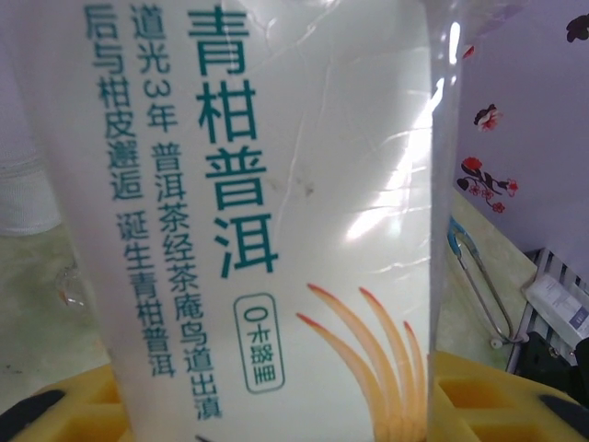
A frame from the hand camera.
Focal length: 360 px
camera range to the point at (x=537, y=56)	53.2 centimetres.
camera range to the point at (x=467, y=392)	6.9 centimetres.
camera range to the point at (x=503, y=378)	7.0 centimetres.
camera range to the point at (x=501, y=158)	62.2 centimetres.
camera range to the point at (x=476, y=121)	62.0 centimetres.
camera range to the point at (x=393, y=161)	5.5 centimetres.
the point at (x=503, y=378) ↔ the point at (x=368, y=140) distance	5.5 centimetres.
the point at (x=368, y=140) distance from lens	5.4 centimetres.
